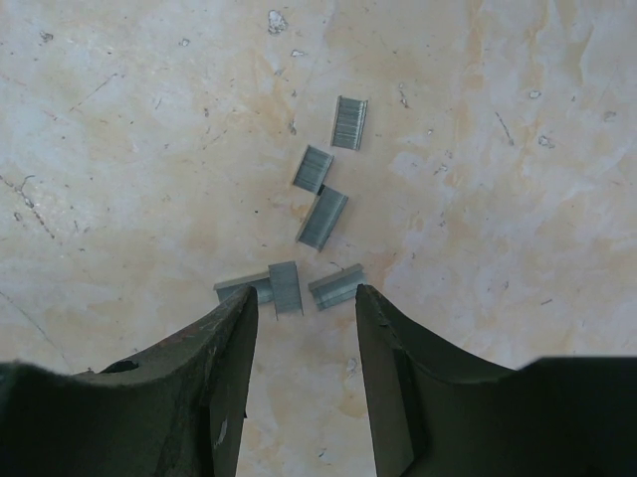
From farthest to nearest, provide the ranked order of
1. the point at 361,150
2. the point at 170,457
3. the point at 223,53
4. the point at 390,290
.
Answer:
the point at 390,290, the point at 361,150, the point at 223,53, the point at 170,457

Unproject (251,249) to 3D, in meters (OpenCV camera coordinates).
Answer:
(-0.032, 0.004, 0.186)

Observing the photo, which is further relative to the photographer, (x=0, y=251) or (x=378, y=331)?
(x=0, y=251)

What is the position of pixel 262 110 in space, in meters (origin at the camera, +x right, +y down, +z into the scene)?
(-0.025, -0.058, 0.171)

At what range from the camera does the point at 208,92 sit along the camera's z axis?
0.166 metres

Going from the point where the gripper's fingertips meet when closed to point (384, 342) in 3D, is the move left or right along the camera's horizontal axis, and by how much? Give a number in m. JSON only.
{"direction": "right", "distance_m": 0.020}

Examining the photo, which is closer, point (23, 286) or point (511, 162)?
point (23, 286)

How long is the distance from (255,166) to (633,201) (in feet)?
0.692

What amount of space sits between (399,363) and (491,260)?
0.152 metres

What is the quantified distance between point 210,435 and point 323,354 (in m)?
0.132

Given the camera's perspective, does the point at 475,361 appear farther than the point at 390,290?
No

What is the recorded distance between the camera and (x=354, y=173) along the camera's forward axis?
18.6 cm

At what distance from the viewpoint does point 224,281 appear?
187mm

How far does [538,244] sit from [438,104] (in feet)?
0.320

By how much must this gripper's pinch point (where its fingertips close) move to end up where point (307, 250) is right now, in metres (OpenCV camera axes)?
(-0.002, -0.016, 0.042)

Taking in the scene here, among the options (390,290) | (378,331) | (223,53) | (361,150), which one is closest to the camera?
(378,331)

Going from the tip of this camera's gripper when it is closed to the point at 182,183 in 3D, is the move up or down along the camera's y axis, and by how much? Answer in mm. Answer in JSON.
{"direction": "up", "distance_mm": 46}

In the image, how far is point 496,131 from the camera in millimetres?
193

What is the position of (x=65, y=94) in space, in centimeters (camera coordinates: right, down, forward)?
(-10.3, -6.0, 15.7)

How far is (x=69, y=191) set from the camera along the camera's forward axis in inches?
6.52

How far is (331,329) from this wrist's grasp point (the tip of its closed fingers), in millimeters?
61

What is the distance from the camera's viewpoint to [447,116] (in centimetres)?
18.7

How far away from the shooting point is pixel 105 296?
0.179 metres

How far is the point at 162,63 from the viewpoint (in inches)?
6.30

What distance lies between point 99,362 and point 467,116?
21.4 centimetres

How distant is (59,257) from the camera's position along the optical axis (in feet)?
0.563

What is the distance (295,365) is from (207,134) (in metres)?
0.123
